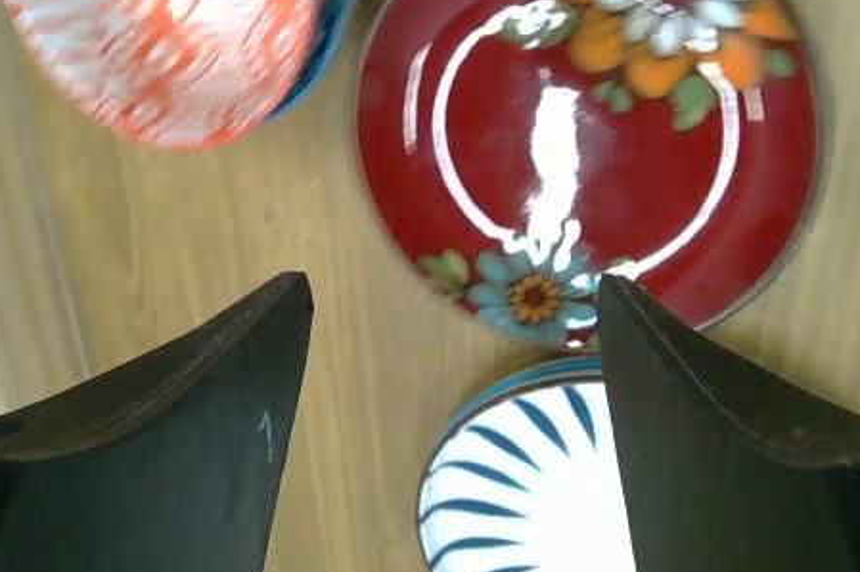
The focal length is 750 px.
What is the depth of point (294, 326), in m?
0.136
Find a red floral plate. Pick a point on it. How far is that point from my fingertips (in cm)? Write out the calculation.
Where the fingertips would meet: pixel (451, 291), depth ≈ 14.9 cm
Red floral plate: pixel (587, 102), depth ≈ 25.5 cm
Forward = object depth - fingertip depth = 25.5 - 14.9 = 10.6 cm
Right of the fingertips ≈ 4.1 cm
Down from the fingertips ≈ -5.1 cm
Distance = √(forward² + right² + down²) = √(10.6² + 4.1² + (-5.1)²) = 12.5 cm
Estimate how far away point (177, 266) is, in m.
0.363
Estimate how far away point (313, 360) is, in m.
0.361
